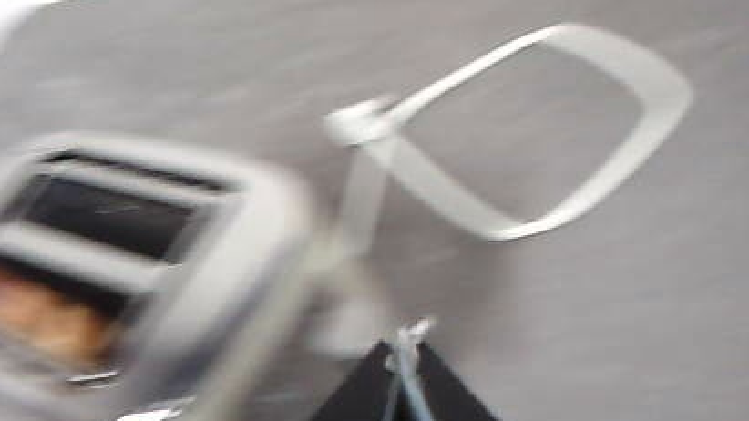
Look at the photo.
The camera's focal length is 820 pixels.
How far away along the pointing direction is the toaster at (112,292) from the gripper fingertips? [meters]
Roughly 0.239 meters
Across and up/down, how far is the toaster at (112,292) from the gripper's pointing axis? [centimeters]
14.6 centimeters left; 11.4 centimeters down
